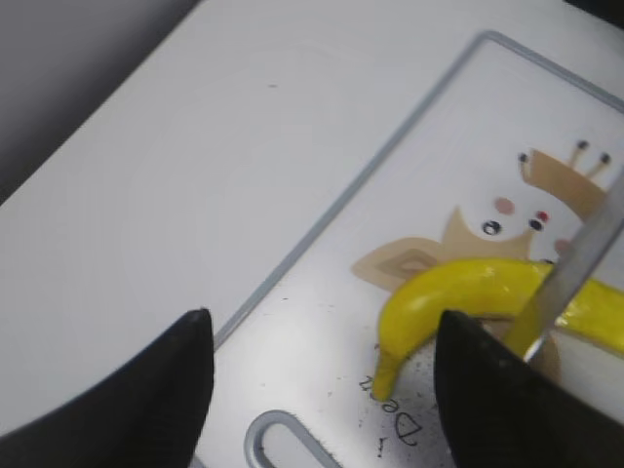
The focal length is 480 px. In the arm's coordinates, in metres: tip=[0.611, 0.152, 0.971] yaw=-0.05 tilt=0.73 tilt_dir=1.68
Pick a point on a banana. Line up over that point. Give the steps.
Banana: at (486, 288)
Where the gripper would land: (361, 379)
Gap right in the image ≈ 0.074 m
Gap up in the image ≈ 0.049 m
Image right, in the arm's axes = (cos(yaw), sin(yaw)) = (cos(-0.05), sin(-0.05)) = (0.999, -0.050)
Image up, in the arm's axes = (-sin(yaw), cos(yaw)) = (0.050, 0.999)
Move = gap right × image right + gap up × image up = 0.074 × (0.999, -0.050) + 0.049 × (0.050, 0.999) = (0.076, 0.045) m
Target = tip + move = (0.611, 0.152) + (0.076, 0.045) = (0.687, 0.197) m
Distance to move = √(0.076² + 0.045²) = 0.088 m
Already lined up (within 0.02 m)? 0.088 ≥ 0.02, so no
